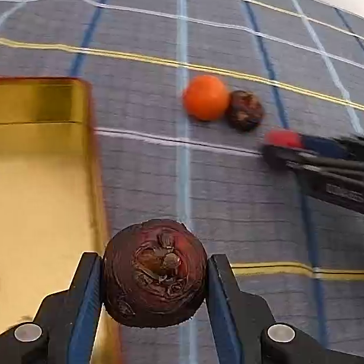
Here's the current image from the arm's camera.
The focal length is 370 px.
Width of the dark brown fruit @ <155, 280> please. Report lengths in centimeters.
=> About 3.1 centimeters
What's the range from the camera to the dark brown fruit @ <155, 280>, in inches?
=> About 3.9 inches
